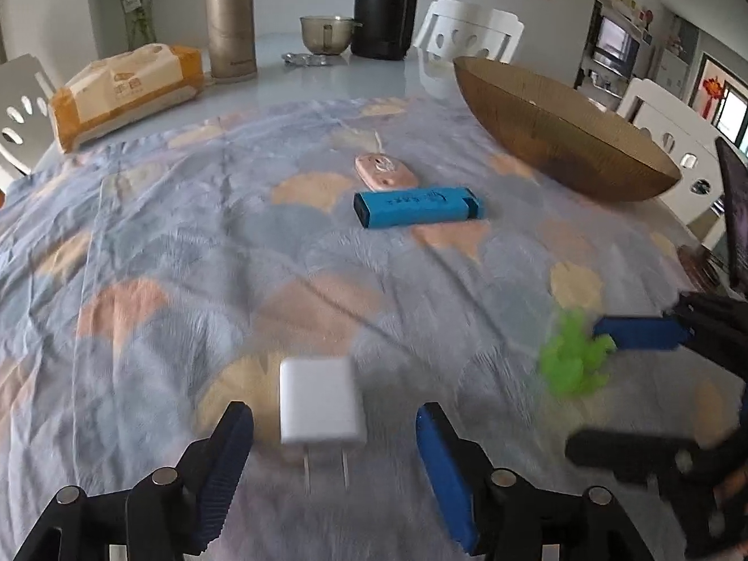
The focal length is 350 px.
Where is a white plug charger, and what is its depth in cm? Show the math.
Position in the image: (321, 400)
Edge pixels: (280, 423), (365, 420)
Span in the image = sqrt((365 - 280)**2 + (423 - 420)**2) = 85 px
Physical span ~ 2.6 cm
Distance = focal length * physical span / span in the image = 350 * 2.6 / 85 = 10.7 cm
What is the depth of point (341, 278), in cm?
17.2
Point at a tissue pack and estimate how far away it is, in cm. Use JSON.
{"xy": [126, 92], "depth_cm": 28.5}
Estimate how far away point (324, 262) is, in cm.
17.9
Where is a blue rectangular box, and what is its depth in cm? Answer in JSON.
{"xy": [417, 204], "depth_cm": 19.6}
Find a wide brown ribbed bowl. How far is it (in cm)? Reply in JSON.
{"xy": [561, 128], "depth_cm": 18.1}
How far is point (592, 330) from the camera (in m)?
0.156
